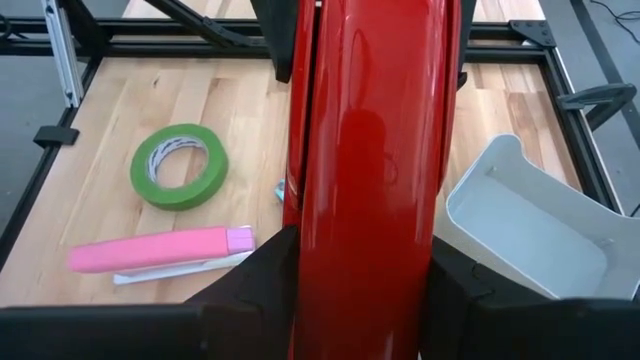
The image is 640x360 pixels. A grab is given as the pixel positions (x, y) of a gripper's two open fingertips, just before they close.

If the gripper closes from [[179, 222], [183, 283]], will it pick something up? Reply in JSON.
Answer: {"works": true}

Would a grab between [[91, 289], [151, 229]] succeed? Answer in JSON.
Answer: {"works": true}

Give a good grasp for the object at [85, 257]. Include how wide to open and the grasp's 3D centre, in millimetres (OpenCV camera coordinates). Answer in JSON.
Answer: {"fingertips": [[172, 219], [176, 288]], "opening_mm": 78, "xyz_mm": [-155, 76, 348]}

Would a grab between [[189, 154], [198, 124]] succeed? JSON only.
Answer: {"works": true}

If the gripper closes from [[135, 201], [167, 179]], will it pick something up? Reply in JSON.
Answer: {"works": true}

